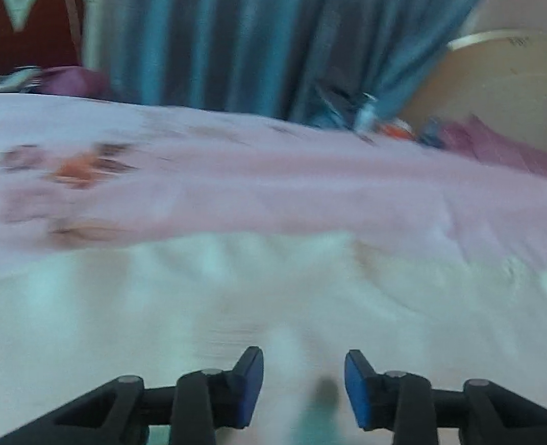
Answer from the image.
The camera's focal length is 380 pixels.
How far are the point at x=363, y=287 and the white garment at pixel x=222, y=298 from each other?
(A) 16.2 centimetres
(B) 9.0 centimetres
(B)
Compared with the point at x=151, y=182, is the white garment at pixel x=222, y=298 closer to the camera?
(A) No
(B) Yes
(B)
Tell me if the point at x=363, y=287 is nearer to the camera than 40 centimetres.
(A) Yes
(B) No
(A)
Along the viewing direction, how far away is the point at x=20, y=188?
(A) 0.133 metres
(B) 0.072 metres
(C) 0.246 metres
(C)
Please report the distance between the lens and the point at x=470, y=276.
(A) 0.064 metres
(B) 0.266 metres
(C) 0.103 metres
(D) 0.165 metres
(B)
